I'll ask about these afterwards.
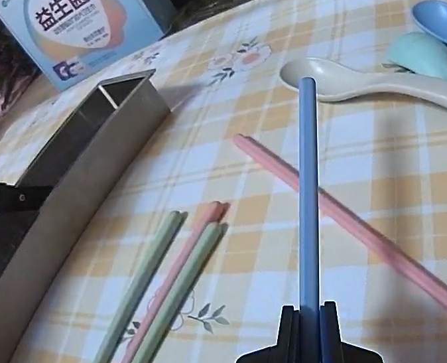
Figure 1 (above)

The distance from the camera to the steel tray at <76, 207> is 12 inches.
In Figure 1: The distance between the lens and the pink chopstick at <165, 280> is 8 inches.
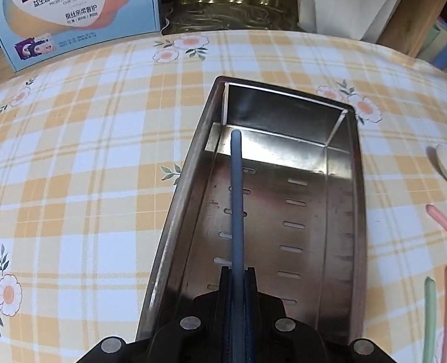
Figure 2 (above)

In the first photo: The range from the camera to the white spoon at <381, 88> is 8 inches.
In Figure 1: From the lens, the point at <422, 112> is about 8 inches away.
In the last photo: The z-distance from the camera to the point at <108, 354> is 2 inches.
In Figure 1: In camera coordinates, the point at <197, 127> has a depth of 12 inches.
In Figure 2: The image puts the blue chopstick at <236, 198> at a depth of 6 inches.
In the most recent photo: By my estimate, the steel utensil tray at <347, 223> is 5 inches from the camera.
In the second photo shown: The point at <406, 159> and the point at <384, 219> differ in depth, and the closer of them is the point at <384, 219>.
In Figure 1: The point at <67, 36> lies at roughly 25 inches from the camera.
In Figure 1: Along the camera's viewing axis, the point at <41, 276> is 11 inches out.
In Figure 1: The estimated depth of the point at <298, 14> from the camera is 15 inches.
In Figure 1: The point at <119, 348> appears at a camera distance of 8 inches.
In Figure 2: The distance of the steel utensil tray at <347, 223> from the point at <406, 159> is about 5 inches.
